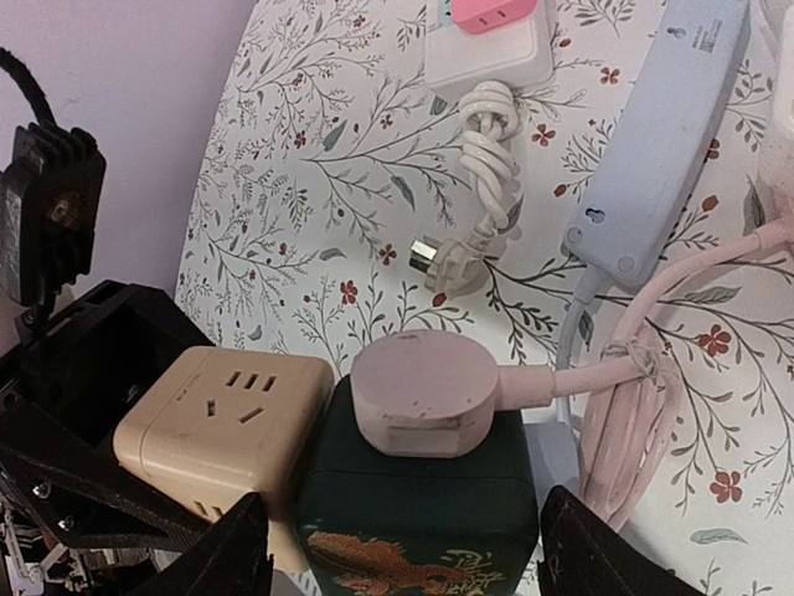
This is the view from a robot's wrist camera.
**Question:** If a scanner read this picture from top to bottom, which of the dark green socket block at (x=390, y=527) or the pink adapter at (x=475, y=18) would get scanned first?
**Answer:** The pink adapter.

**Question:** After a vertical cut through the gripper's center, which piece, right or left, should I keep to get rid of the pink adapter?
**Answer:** Left.

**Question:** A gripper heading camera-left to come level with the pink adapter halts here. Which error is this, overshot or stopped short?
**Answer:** Overshot.

